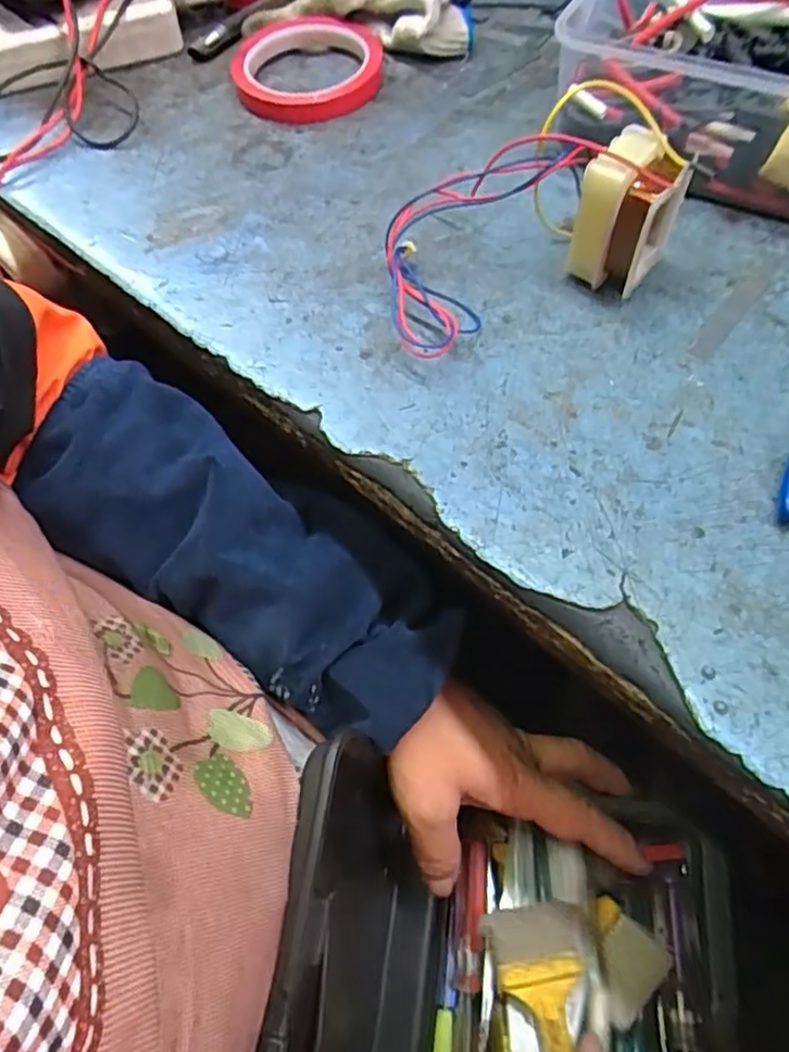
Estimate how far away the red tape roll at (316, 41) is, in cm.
44.2
